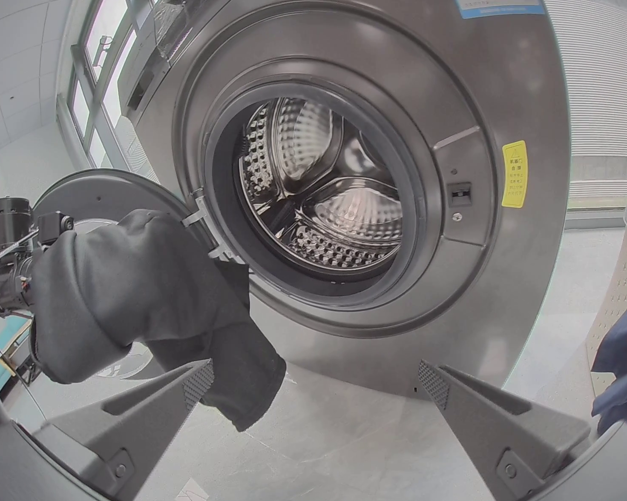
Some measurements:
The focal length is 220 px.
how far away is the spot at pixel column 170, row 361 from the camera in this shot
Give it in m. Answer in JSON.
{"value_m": 0.179}
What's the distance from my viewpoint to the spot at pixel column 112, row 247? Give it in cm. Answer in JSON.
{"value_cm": 13.6}
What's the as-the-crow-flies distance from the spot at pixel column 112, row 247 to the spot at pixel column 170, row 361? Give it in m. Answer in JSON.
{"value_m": 0.121}
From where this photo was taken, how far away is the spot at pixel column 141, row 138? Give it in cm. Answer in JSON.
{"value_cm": 32.9}
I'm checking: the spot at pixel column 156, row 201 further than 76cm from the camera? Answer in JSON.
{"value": false}
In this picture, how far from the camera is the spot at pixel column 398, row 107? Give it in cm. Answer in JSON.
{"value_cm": 15.8}
